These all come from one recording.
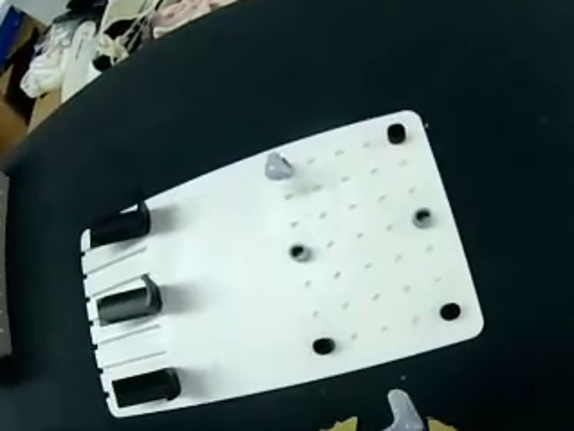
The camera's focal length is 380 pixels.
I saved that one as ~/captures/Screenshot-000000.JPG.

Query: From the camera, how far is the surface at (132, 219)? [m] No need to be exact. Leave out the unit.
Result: 0.27
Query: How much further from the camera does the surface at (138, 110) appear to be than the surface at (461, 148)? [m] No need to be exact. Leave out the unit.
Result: 0.10
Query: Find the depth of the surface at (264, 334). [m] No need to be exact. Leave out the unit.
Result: 0.24
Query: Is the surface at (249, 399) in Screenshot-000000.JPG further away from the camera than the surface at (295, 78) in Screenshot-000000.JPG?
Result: nope
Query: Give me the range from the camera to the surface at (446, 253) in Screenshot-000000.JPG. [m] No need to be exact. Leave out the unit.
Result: 0.22
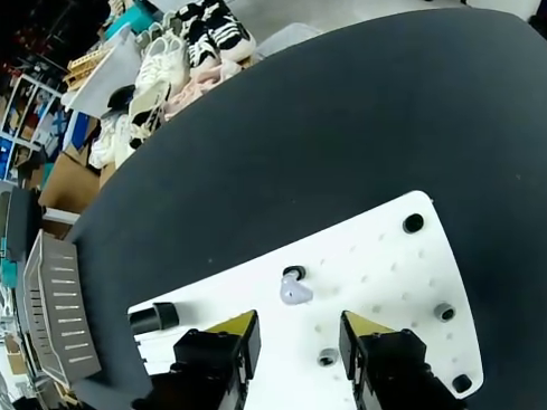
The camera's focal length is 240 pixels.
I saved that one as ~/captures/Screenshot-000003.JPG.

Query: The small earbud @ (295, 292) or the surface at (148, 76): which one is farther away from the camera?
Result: surface at (148, 76)
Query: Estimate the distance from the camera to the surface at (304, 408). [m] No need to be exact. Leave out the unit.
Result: 0.12
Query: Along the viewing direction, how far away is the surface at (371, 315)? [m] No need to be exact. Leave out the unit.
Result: 0.13
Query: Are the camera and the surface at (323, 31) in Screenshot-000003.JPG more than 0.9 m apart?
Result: yep
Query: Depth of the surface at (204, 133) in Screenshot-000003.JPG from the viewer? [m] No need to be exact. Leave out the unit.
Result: 0.22
